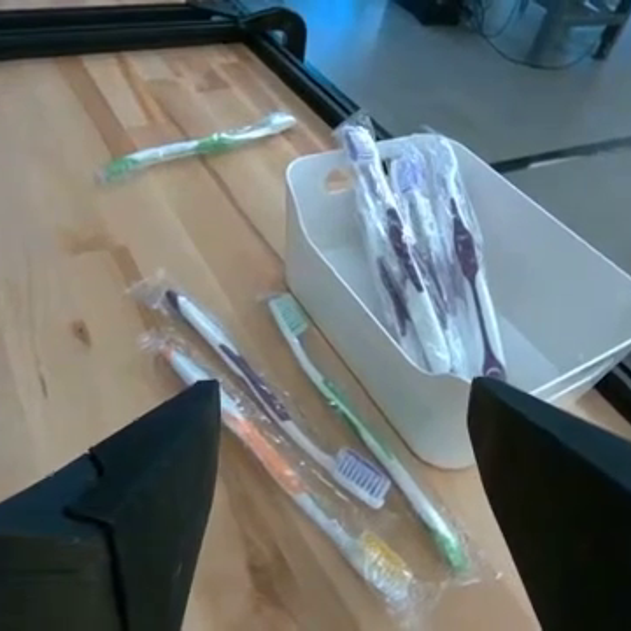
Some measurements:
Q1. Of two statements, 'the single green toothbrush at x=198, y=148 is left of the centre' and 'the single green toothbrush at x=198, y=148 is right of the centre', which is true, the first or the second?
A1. The first

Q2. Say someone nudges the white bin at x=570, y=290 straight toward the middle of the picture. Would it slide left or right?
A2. Left

